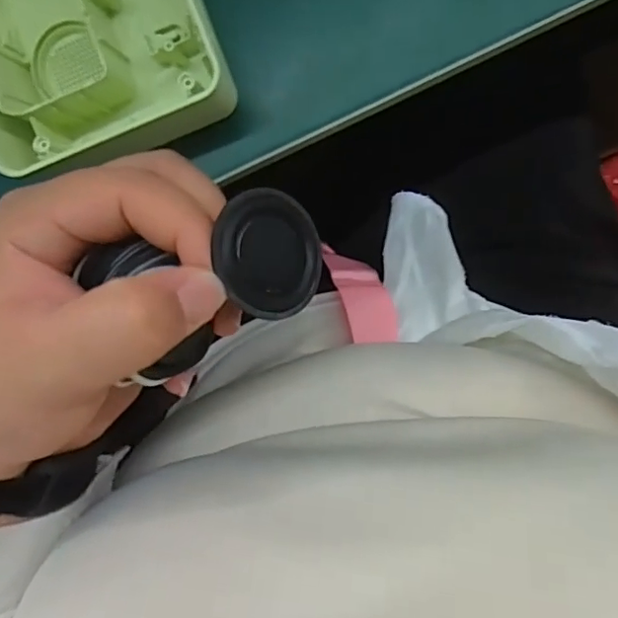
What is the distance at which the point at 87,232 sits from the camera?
0.164 m

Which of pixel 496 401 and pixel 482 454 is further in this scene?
pixel 496 401

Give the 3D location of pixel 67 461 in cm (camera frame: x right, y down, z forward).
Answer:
(-9.0, 5.6, 20.9)

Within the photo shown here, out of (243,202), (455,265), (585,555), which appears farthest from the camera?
(455,265)

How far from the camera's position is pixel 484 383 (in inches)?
10.59

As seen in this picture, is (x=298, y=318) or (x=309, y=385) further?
(x=298, y=318)

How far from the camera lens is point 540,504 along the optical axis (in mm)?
199

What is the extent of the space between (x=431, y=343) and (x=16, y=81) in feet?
0.796

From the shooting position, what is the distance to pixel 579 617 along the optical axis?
0.558 feet

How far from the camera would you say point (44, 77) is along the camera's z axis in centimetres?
26.8

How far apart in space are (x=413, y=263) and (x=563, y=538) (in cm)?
19.3

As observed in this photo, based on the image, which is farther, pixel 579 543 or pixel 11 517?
pixel 11 517

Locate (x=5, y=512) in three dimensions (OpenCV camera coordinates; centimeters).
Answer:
(-11.2, 7.5, 20.7)

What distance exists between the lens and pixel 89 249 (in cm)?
17.4

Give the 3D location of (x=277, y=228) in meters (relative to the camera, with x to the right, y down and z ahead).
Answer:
(-0.010, -0.025, 0.172)

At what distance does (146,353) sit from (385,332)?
197mm

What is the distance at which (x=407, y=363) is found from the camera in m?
0.289

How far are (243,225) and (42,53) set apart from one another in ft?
0.593

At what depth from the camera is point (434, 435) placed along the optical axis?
23.4cm

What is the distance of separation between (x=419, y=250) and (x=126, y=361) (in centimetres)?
23.5

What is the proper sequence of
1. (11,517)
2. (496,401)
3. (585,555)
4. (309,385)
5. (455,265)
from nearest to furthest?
(585,555) < (11,517) < (496,401) < (309,385) < (455,265)

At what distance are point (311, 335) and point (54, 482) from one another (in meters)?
0.168

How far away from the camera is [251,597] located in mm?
184
